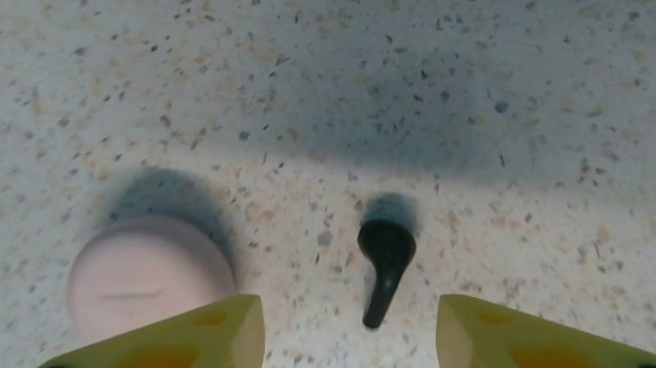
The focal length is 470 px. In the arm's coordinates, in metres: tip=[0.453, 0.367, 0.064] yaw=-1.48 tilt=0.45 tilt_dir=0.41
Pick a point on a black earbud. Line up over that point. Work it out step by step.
Black earbud: at (382, 263)
Going straight down, the gripper lands at: (368, 266)
Offset right in the image: about 0.004 m
Offset up in the image: about 0.001 m
Image right, in the arm's axes = (cos(yaw), sin(yaw)) = (cos(-1.48), sin(-1.48)) = (0.091, -0.996)
Image up, in the arm's axes = (-sin(yaw), cos(yaw)) = (0.996, 0.091)
Move = offset right * image right + offset up * image up = 0.004 * (0.091, -0.996) + 0.001 * (0.996, 0.091) = (0.001, -0.004) m
Goal = tip + move = (0.453, 0.367) + (0.001, -0.004) = (0.454, 0.363) m
Distance to move = sqrt(0.001^2 + (-0.004)^2) = 0.004 m
Lined up before the move (within 0.02 m)? 0.004 < 0.02, so yes
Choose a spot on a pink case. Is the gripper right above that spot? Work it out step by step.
Pink case: at (152, 276)
Going straight down, the gripper lands at: (368, 266)
Offset right in the image: about -0.058 m
Offset up in the image: about -0.003 m
Image right, in the arm's axes = (cos(yaw), sin(yaw)) = (cos(-1.48), sin(-1.48)) = (0.091, -0.996)
Image up, in the arm's axes = (-sin(yaw), cos(yaw)) = (0.996, 0.091)
Move = offset right * image right + offset up * image up = -0.058 * (0.091, -0.996) + (-0.003) * (0.996, 0.091) = (-0.008, 0.057) m
Goal = tip + move = (0.453, 0.367) + (-0.008, 0.057) = (0.445, 0.424) m
Distance to move = sqrt((-0.008)^2 + 0.057^2) = 0.058 m
Lined up (within 0.02 m)? 0.058 >= 0.02, so no
